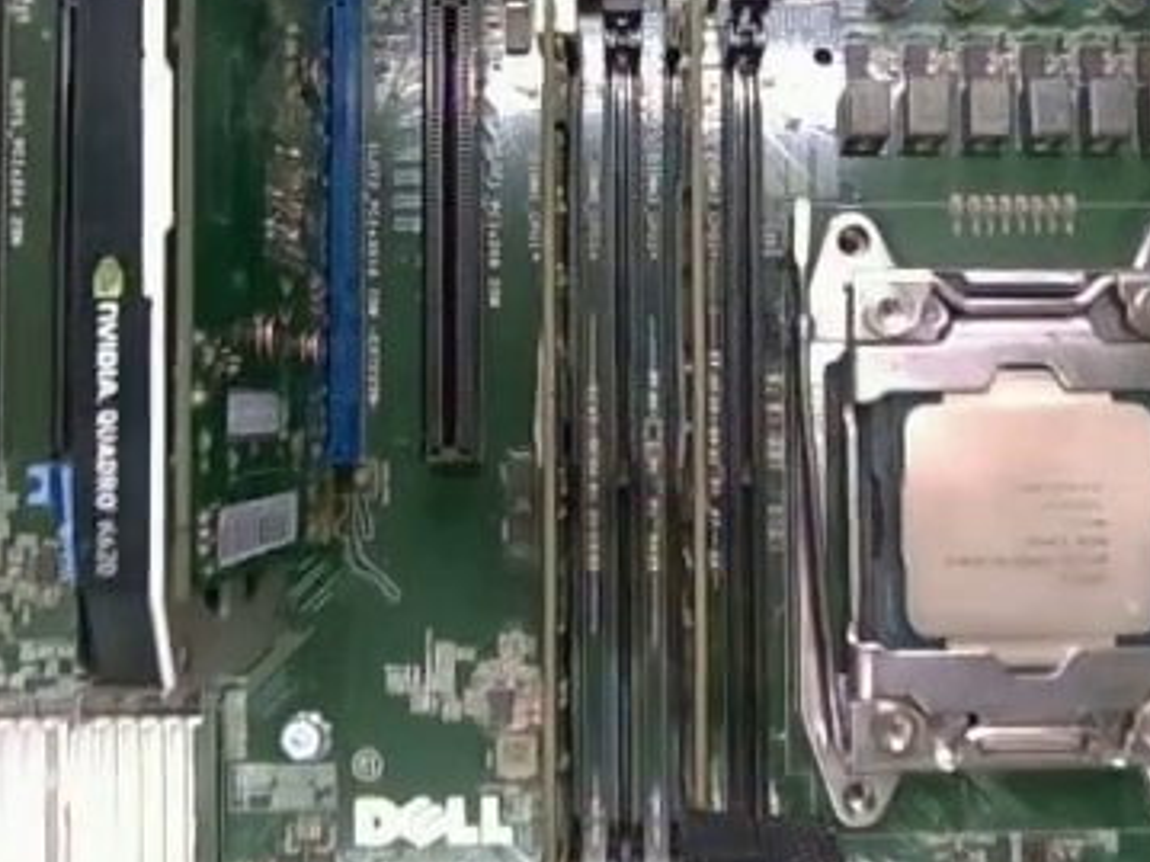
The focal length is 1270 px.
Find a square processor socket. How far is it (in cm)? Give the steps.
Position in the image: (1036, 501)
Edges: (1033, 376), (1033, 664)
Apparent size = 664 − 376 = 288 px
Actual size ≈ 4.8 cm
Depth = focal length × actual size / apparent size = 1270 × 4.8 / 288 = 21.2 cm
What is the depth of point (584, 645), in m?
0.212
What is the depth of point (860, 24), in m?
0.219
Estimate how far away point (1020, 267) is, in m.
0.217
